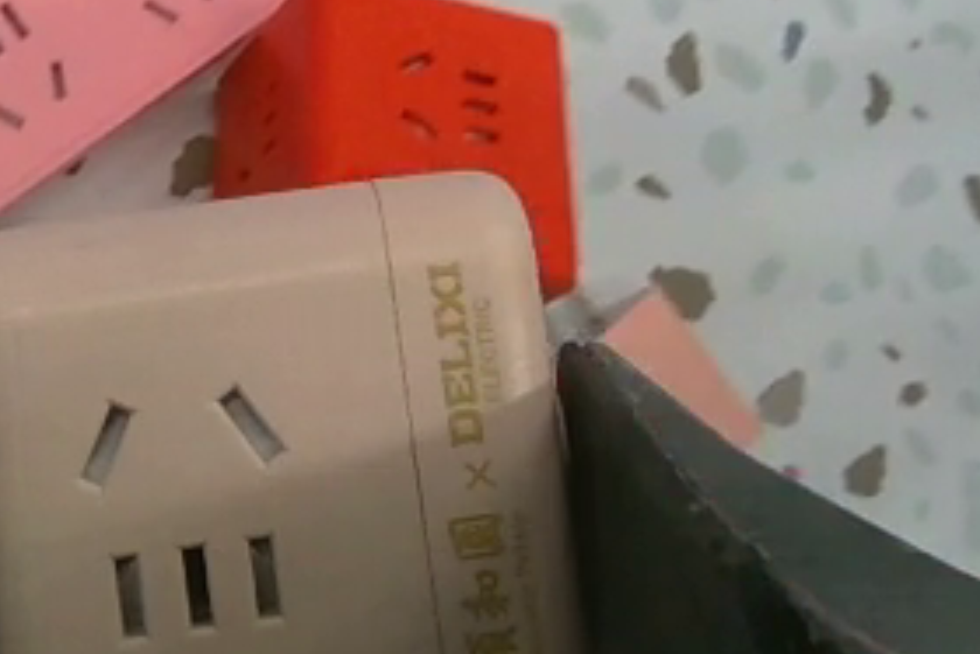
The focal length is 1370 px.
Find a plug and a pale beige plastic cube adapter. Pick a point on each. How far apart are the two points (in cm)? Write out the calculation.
Plug: at (369, 78), depth ≈ 26.3 cm
Pale beige plastic cube adapter: at (267, 463), depth ≈ 12.8 cm
Offset in the image plane ≈ 4.4 cm
Depth offset = 26.3 − 12.8 = 13.5 cm
Total distance = √(offset in the image plane² + depth offset²) = √(4.4² + 13.5²) = 14.2 cm
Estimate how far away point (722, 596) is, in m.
0.087
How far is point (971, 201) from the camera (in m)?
0.418
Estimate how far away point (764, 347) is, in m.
0.359
